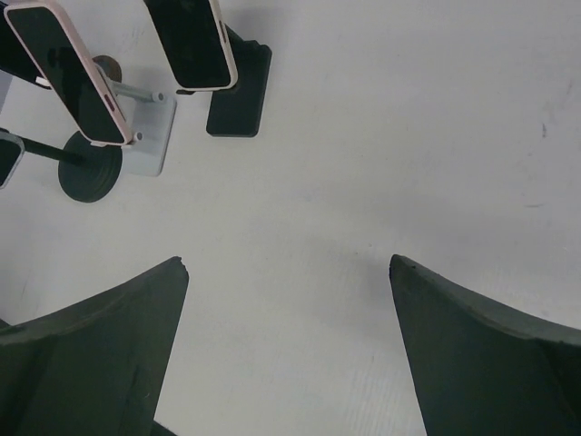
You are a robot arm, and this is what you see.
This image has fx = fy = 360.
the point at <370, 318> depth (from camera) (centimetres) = 34.7
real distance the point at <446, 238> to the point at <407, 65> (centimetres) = 18.5
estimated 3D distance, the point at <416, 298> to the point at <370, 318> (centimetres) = 24.1
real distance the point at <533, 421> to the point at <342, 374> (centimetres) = 30.5
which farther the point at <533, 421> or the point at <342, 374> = point at <342, 374>
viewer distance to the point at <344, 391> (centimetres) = 34.6
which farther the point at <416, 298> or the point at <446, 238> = point at <446, 238>
